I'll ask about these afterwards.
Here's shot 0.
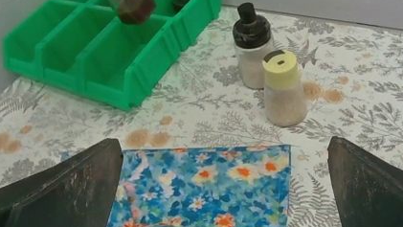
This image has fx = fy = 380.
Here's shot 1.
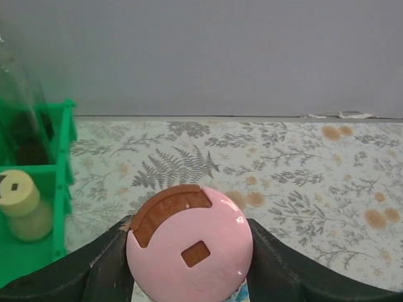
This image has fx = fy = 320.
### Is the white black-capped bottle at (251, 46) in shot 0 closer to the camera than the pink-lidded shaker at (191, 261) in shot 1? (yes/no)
no

